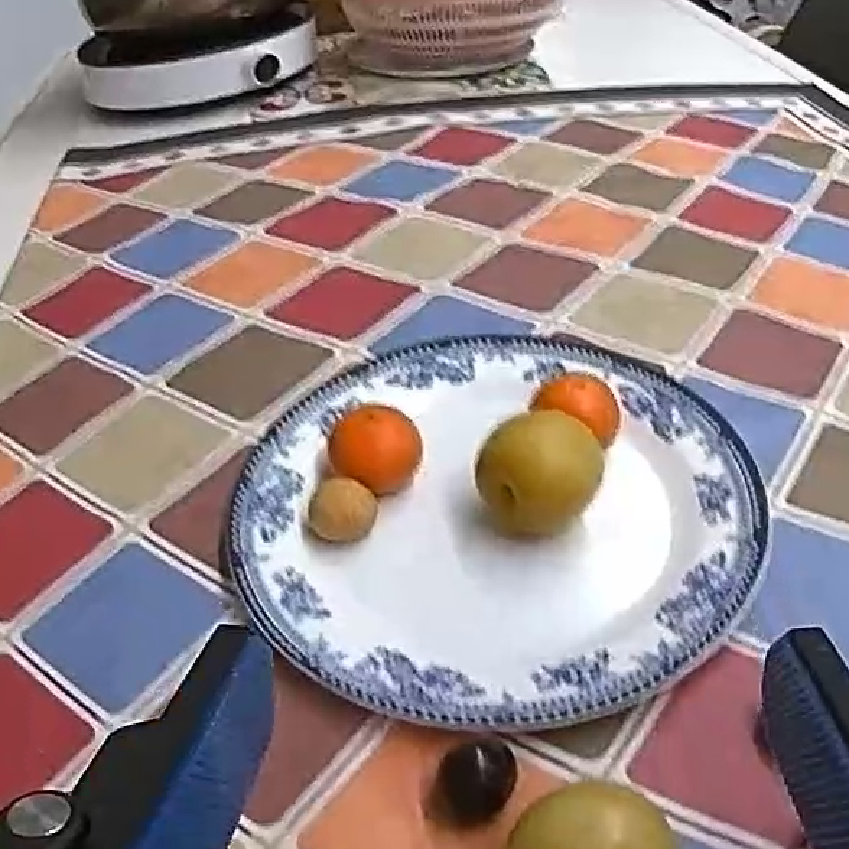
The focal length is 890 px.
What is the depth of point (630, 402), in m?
0.411
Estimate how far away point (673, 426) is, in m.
0.395
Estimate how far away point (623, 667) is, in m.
0.294
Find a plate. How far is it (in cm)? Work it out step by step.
Pixel: (718, 575)
Edges: (224, 523), (767, 546)
Apparent span = sqrt((767 - 224)^2 + (546 - 523)^2) = 543 px
Real span ≈ 21.6 cm
Distance = focal length * real span / apparent span = 890 * 21.6 / 543 = 35.4 cm
